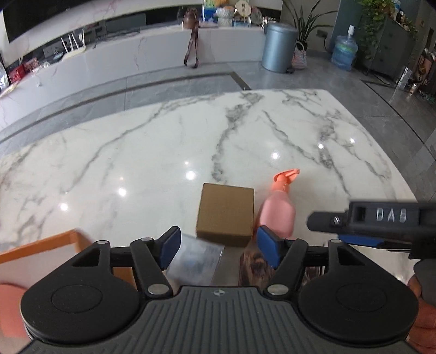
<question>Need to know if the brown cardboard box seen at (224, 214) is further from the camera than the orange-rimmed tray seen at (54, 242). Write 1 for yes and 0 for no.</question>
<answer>1</answer>
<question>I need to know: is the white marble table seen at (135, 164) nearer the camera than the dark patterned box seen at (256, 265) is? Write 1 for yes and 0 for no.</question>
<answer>0</answer>
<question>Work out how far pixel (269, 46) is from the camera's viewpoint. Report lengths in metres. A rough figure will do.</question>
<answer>1.34 metres</answer>
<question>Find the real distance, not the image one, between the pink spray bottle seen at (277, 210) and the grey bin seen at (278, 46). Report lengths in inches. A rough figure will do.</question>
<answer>62 inches</answer>
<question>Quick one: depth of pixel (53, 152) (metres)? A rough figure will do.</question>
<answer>0.35 metres</answer>
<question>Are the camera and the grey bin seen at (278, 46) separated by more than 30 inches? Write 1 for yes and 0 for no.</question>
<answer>1</answer>
